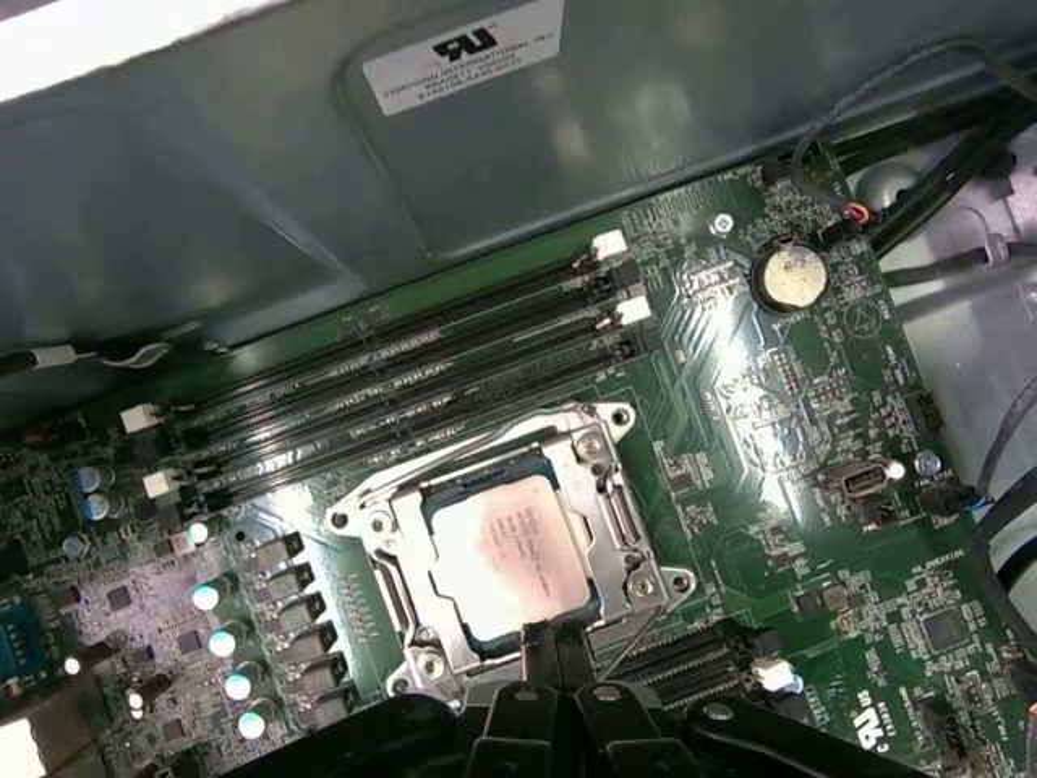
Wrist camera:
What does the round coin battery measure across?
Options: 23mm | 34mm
23mm
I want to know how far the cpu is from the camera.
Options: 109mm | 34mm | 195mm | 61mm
195mm
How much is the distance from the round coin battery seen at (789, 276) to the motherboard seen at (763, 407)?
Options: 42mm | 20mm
42mm
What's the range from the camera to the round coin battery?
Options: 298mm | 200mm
200mm
